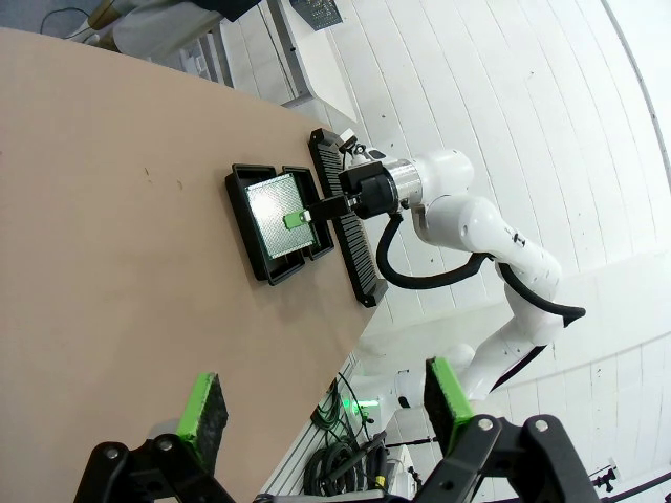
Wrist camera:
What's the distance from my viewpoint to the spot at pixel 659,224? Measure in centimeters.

162.5 centimeters

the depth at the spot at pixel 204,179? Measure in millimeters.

503 millimeters

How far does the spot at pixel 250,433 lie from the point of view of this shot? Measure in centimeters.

44.6 centimeters

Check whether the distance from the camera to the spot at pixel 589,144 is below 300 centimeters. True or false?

True

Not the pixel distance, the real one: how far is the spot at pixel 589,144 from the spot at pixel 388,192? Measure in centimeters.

182.9 centimeters

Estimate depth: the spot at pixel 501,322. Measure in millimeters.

1983 millimeters

